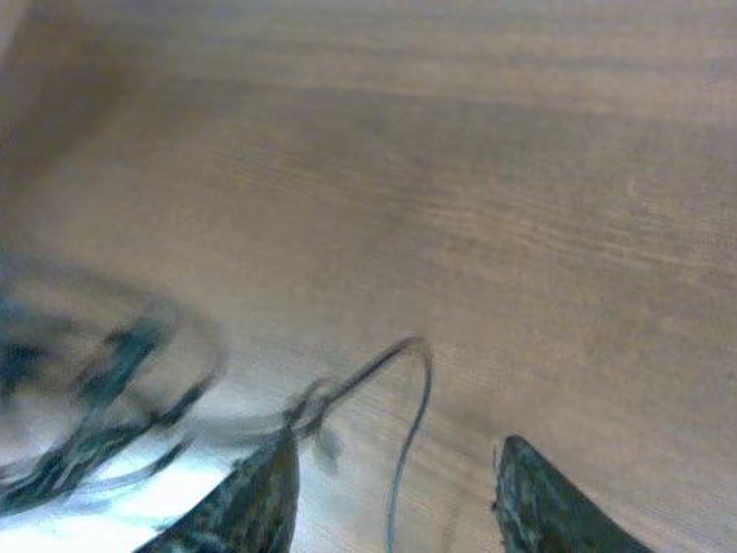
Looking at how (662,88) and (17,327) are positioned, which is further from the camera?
(17,327)

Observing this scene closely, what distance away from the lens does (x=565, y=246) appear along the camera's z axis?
323 mm

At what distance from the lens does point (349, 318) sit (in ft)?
1.270

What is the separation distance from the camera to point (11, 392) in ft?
1.852

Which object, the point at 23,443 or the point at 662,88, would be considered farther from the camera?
the point at 23,443

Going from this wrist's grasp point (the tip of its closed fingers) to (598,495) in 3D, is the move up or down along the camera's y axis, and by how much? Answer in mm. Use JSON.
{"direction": "down", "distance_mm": 92}

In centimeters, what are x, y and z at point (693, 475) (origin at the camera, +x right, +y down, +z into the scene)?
(17.7, 10.9, 25.8)

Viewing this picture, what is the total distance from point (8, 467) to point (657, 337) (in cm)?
61.6

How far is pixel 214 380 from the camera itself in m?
0.435

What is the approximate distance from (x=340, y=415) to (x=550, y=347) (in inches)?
6.26

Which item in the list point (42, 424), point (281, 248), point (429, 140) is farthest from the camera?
point (42, 424)

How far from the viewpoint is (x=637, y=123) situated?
0.321 meters

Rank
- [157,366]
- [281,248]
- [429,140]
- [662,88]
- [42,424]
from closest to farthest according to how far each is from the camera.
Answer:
1. [662,88]
2. [429,140]
3. [281,248]
4. [157,366]
5. [42,424]

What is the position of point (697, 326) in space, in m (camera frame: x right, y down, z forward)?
(0.191, 0.029, 0.275)

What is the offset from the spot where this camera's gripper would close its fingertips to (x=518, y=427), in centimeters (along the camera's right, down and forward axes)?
(8.8, 6.1, 21.4)

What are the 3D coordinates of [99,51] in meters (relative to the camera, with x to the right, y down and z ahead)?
(-0.353, -0.296, 0.675)

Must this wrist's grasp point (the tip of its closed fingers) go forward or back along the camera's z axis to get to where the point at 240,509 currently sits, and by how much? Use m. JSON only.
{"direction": "back", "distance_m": 0.029}

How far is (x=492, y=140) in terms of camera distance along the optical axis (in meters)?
0.369

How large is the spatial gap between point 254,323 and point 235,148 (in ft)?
0.601

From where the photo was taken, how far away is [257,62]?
1.707ft

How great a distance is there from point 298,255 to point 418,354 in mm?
140

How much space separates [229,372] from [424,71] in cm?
30.2

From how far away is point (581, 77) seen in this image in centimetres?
34.8

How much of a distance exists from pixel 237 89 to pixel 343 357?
0.314m

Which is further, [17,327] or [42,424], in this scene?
[17,327]

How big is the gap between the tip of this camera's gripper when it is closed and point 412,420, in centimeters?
25.7

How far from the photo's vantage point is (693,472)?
259mm
